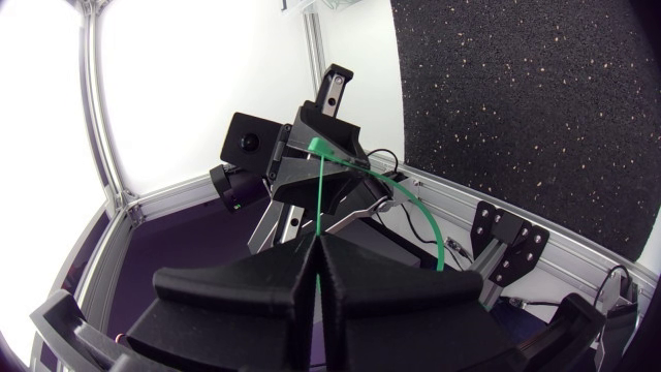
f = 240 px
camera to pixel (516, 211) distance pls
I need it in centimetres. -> 29.7
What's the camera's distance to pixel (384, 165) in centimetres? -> 59.0
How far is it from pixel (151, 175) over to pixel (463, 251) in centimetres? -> 89.0
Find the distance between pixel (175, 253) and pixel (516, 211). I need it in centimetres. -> 237.8
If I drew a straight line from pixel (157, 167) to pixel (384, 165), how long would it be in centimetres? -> 67.7
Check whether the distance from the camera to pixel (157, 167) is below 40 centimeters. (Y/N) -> N
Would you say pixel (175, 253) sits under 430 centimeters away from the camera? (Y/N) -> Y
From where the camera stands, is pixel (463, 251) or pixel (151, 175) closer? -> pixel (463, 251)
